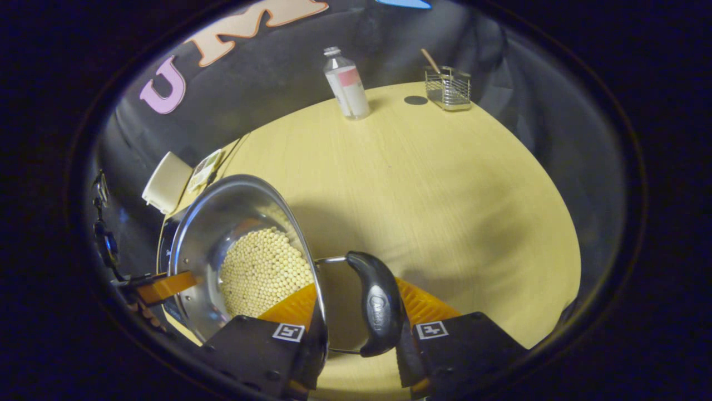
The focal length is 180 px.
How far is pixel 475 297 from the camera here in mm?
137

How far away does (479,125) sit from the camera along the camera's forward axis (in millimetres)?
253

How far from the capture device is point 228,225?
8.27 inches

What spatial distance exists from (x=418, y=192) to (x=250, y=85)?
52.8cm

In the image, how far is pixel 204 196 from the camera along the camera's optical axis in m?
0.168

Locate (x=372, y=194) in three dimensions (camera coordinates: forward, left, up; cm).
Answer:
(23.8, -2.2, 1.5)

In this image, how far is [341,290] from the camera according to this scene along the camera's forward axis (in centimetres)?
17.6

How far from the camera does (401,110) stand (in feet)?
1.066

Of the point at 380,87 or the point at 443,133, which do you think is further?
the point at 380,87

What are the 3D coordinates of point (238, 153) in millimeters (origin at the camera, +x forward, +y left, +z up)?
(424, 350, 170)

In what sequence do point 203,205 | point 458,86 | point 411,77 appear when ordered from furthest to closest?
1. point 411,77
2. point 458,86
3. point 203,205

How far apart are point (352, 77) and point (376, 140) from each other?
0.488 ft

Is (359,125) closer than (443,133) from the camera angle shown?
No

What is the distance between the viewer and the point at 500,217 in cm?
17.1

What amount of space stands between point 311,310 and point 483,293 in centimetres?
17.8

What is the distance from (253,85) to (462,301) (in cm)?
66.0

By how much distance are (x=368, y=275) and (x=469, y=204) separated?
173 millimetres

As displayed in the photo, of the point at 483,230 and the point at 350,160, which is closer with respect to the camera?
the point at 483,230

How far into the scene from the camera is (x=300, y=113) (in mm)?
438

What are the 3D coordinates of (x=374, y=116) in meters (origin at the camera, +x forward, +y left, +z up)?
(0.334, -0.038, 0.211)

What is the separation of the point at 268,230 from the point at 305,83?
1.458 feet

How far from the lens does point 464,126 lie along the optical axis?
10.23 inches

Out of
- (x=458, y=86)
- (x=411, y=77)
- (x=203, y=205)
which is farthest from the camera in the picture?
(x=411, y=77)
